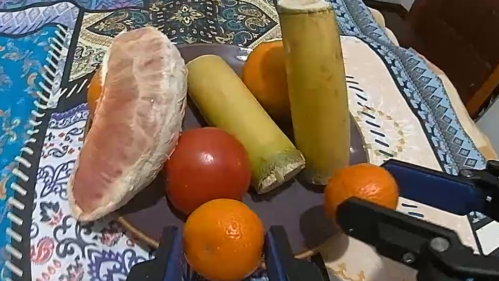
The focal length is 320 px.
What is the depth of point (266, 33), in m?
0.328
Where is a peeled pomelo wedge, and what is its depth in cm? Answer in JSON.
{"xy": [131, 137], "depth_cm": 14.4}
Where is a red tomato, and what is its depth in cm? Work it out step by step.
Pixel: (209, 165)
Endpoints: (166, 177), (248, 155)
Apparent size = √((248 − 166)² + (177 − 155)²) = 85 px
Physical size ≈ 4.4 cm
Depth = focal length × physical size ÷ apparent size = 320 × 4.4 ÷ 85 = 16.6 cm
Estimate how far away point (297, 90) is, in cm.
17.5
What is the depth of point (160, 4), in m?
0.335
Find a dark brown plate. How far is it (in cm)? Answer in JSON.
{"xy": [295, 205], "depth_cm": 19.7}
